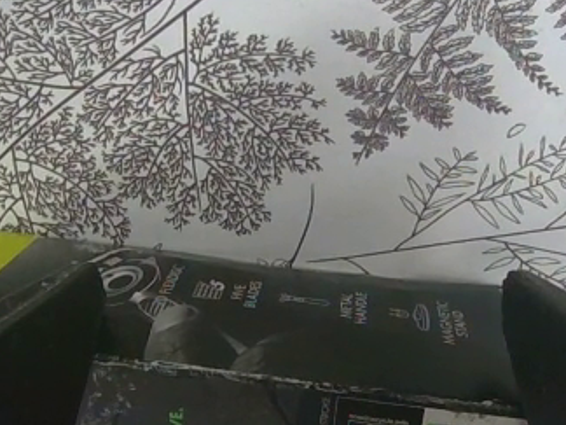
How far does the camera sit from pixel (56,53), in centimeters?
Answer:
It's about 17.9 centimeters away.
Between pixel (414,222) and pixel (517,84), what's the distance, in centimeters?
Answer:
Straight line: 4.4 centimeters.
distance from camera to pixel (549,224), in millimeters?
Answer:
It's about 179 millimeters away.
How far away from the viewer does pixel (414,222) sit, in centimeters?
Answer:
Approximately 18.3 centimeters.
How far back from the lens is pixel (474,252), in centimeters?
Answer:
I'd estimate 18.5 centimeters.
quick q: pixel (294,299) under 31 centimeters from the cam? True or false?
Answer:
True.
